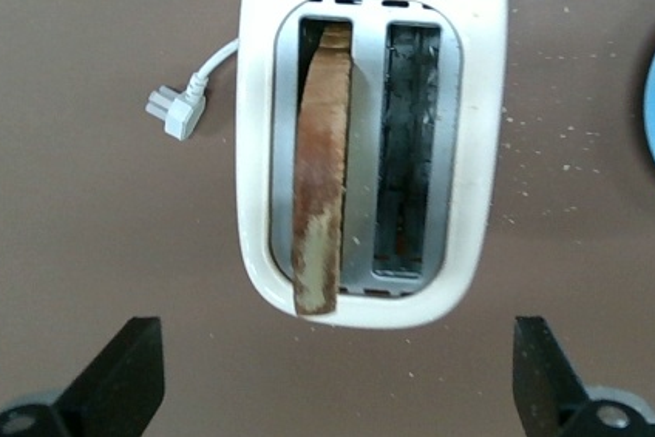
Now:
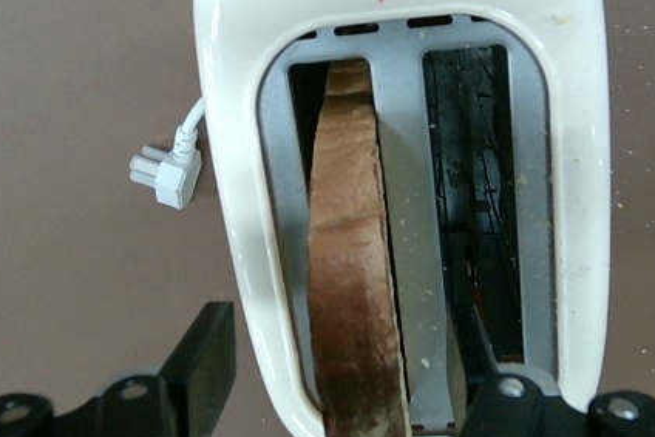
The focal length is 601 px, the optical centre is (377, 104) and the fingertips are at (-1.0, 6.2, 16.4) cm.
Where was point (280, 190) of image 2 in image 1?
[279, 100]
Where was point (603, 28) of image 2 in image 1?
[504, 25]
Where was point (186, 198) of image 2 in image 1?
[187, 132]
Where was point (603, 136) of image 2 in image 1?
[495, 97]
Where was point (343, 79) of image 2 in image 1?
[333, 39]
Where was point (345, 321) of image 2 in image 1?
[316, 149]
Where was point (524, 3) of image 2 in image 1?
[456, 1]
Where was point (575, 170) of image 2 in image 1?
[473, 114]
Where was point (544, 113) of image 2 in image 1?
[458, 74]
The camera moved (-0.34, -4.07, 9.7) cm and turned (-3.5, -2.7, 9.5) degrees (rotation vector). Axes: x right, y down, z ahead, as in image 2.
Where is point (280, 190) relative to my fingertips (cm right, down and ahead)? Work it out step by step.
In image 1: (279, 100)
Lens distortion: small
With the camera's turn undone = (279, 100) rotated by (3.5, 2.7, -9.5) degrees = (305, 77)
Shift in y = 77 − 190 = -113 px
Pixels from centre = 77 − 104 = -27 px
Depth = (focal length × move down − pixels from centre × move ahead) / shift = (601 × (-4.07) − (-27) × 9.7) / (-113) = (-2446.07 − (-261.9)) / (-113) = -2184.17 / (-113) = 19.3 cm
Right of the camera = (x − centre x) × depth / focal length = (280 − 377) × 19.3 / 601 = -3.1 cm
Down from the camera = (y − centre y) × depth / focal length = (190 − 104) × 19.3 / 601 = 2.8 cm
Offset = (right, down, depth) − fingertips = (-3.1, 2.8, 19.3) − (-1.0, 6.2, 16.4) = (-2.1, -3.4, 2.9) cm
Between the fingers? no
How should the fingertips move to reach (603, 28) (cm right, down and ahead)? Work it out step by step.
In image 1: (504, 25)
Lens distortion: small
With the camera's turn undone = (504, 25) rotated by (3.5, 2.7, -9.5) degrees = (517, -36)
Shift in x = 517 − 603 = -86 px
Pixels from centre = 517 − 377 = 140 px
Depth = (focal length × move right − pixels from centre × move ahead) / shift = (601 × (-0.34) − 140 × 9.7) / (-86) = (-204.34 − 1358) / (-86) = -1562.34 / (-86) = 18.2 cm
Right of the camera = (x − centre x) × depth / focal length = (603 − 377) × 18.2 / 601 = 6.8 cm
Down from the camera = (y − centre y) × depth / focal length = (28 − 104) × 18.2 / 601 = -2.3 cm
Offset = (right, down, depth) − fingertips = (6.8, -2.3, 18.2) − (-1.0, 6.2, 16.4) = (7.8, -8.5, 1.8) cm
Between the fingers? no
